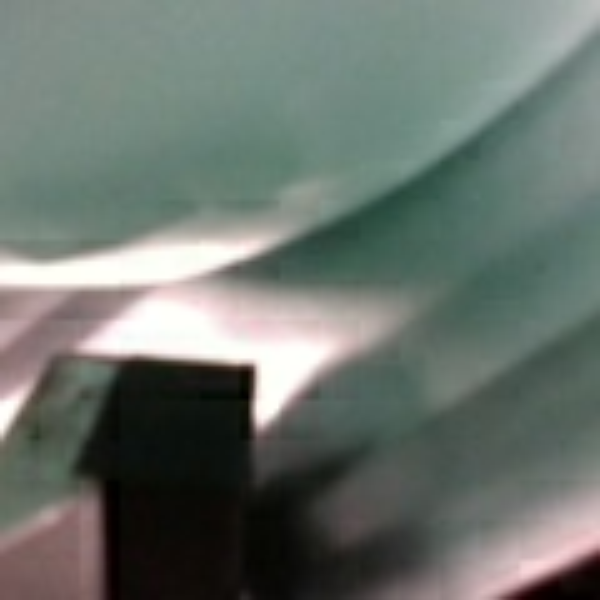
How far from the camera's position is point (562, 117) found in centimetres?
11.9

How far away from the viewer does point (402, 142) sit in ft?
0.428

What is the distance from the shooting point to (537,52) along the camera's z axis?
12.1 cm

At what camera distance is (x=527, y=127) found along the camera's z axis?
0.121 meters

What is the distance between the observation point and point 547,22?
4.74 inches

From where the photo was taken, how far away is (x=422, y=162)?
0.420ft

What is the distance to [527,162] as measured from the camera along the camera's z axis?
4.77 inches

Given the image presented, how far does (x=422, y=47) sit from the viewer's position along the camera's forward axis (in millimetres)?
131

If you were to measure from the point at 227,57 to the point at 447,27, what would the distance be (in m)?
0.043

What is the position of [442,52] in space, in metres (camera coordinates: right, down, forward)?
(0.020, -0.046, 0.129)

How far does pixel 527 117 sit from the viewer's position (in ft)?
0.397

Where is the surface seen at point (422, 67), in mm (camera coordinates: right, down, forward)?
(17, -44, 131)

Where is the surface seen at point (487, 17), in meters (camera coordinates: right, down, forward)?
(0.027, -0.050, 0.126)
